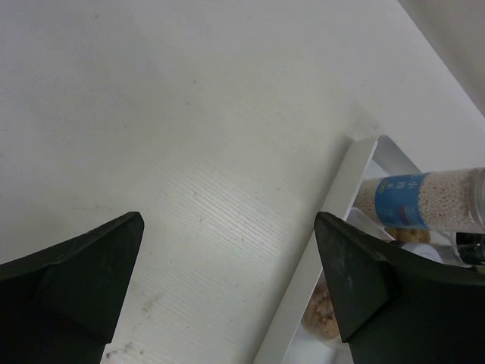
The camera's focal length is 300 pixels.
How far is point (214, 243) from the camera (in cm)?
28.6
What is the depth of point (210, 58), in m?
0.301
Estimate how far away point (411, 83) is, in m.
0.445
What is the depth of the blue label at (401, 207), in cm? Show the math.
Actual size ≈ 5.4 cm
Endpoints: (401, 176), (401, 227)
Size in the image = 227 - 176 = 51 px
Depth = focal length * actual size / size in the image = 300 * 5.4 / 51 = 31.8 cm
